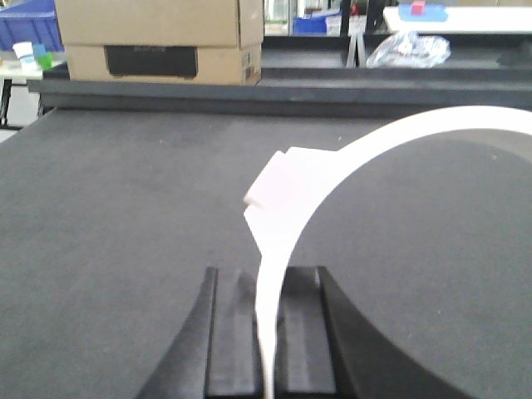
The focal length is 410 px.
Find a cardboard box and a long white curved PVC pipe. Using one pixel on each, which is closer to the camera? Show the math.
Cardboard box: pixel (205, 66), depth ≈ 102.0 cm
Long white curved PVC pipe: pixel (296, 180), depth ≈ 18.9 cm
Depths: 18.9 < 102.0
Answer: long white curved PVC pipe
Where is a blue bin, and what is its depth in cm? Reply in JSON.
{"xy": [28, 21], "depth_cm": 163.6}
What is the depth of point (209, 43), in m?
0.991
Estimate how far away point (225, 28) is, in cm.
96.8
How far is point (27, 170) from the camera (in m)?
0.846
